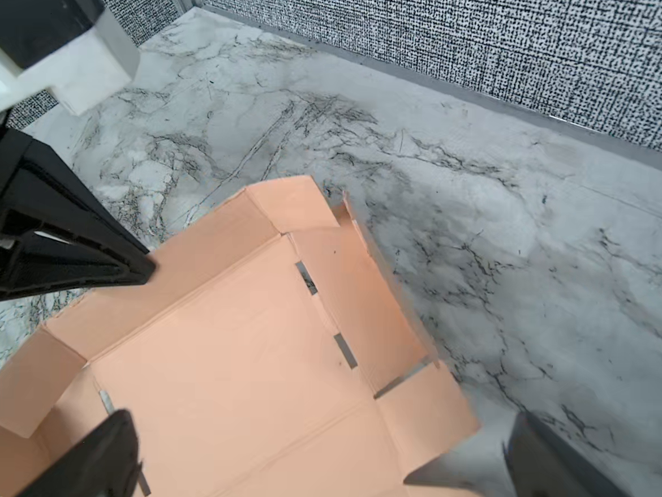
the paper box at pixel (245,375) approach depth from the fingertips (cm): 9.1
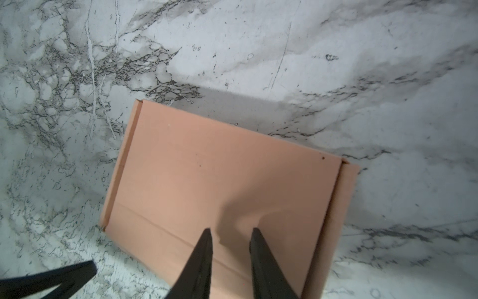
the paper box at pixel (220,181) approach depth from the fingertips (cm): 1.8
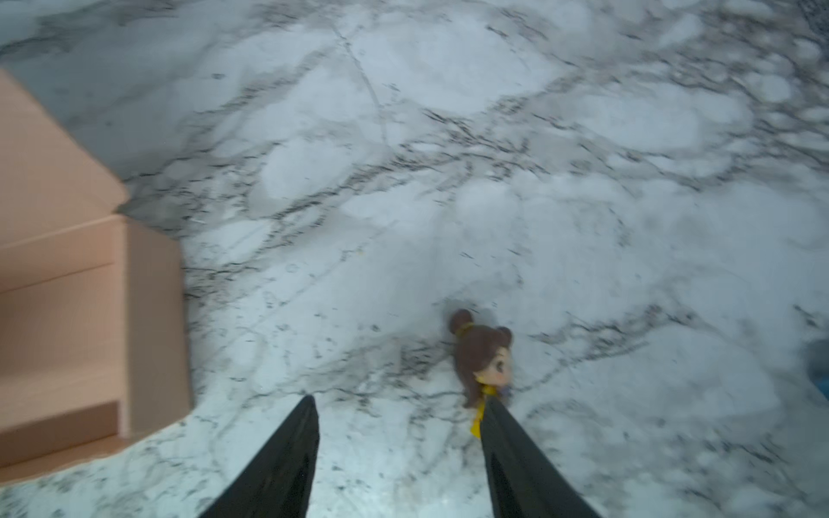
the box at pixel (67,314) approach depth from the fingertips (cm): 9.0
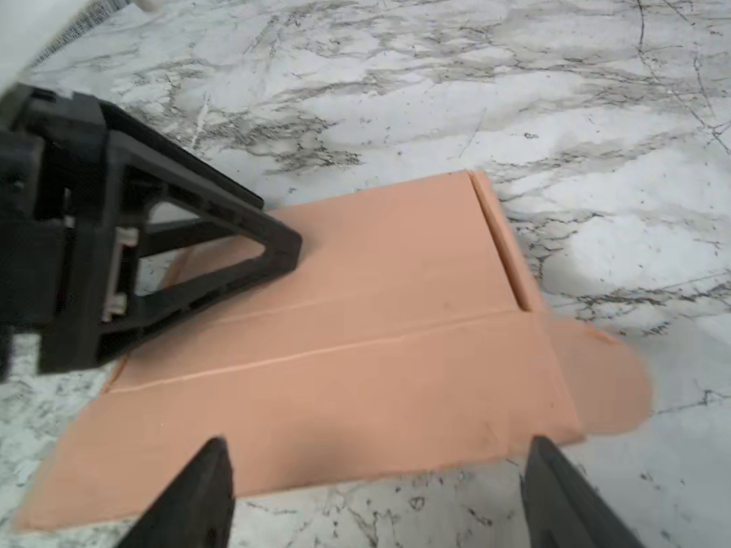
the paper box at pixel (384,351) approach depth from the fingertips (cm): 4.8
